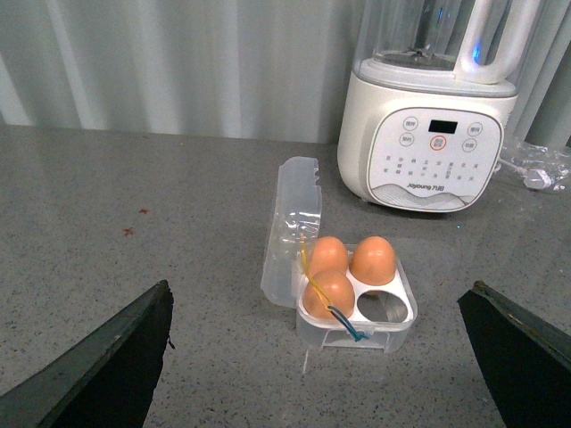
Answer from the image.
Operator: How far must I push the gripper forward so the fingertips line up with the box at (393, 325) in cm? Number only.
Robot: 12.2
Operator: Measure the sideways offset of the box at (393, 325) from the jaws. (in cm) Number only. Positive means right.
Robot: +7.6
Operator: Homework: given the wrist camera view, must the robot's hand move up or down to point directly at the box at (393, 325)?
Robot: down
